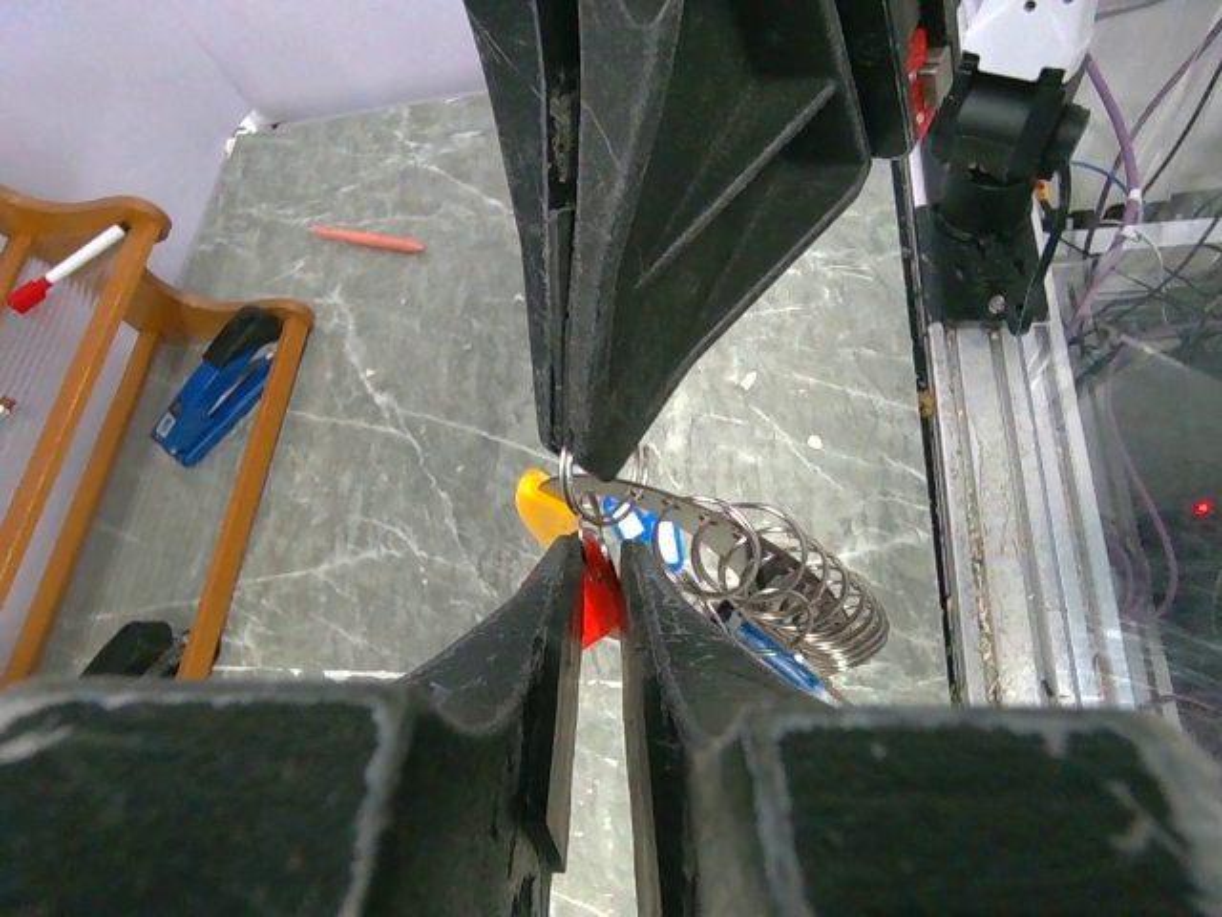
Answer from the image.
### Rotating the image by a full turn, which half holds the blue stapler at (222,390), left or right?
left

### If I poke the blue stapler on its left side, will it slide toward the centre of the photo?
yes

